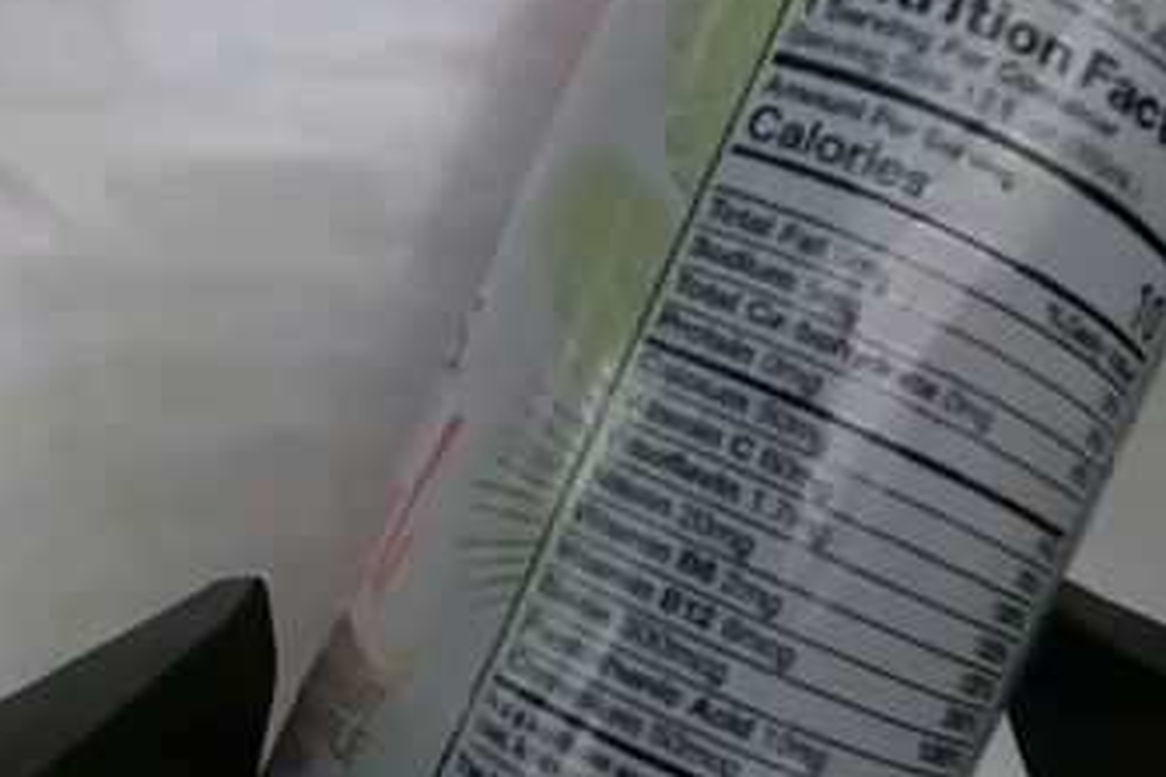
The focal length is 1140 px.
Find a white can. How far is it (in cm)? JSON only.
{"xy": [835, 404], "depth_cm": 7.1}
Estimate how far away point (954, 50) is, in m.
0.07
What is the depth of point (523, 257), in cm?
8.3
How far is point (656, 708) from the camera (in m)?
0.07
